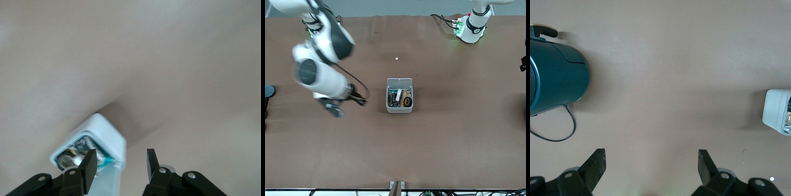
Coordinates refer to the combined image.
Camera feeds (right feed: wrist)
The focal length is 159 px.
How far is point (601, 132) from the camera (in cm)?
66.0
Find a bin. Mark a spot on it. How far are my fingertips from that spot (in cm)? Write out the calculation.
Where the fingertips would meet: at (651, 159), depth ≈ 16.4 cm
Bin: at (774, 109), depth ≈ 55.8 cm
Forward = object depth - fingertip depth = 55.8 - 16.4 = 39.4 cm
Right of the fingertips ≈ 41.2 cm
Down from the fingertips ≈ -2.7 cm
Total distance = sqrt(forward^2 + right^2 + down^2) = sqrt(39.4^2 + 41.2^2 + (-2.7)^2) = 57.1 cm
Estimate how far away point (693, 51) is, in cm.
59.6
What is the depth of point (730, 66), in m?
0.602
